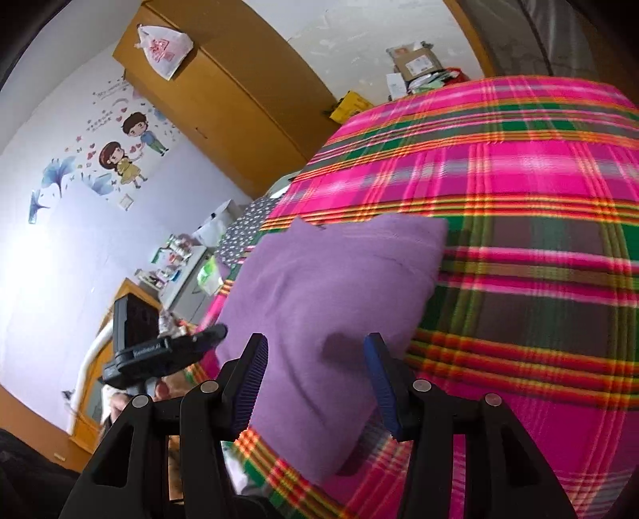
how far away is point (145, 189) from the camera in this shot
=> 1317 millimeters
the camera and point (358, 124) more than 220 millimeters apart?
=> yes
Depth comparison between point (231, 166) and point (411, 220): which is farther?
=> point (231, 166)
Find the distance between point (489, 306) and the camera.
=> 146 millimeters
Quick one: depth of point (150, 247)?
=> 1388 millimeters
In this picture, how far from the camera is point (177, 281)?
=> 1185 millimeters
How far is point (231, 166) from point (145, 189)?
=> 652 millimeters
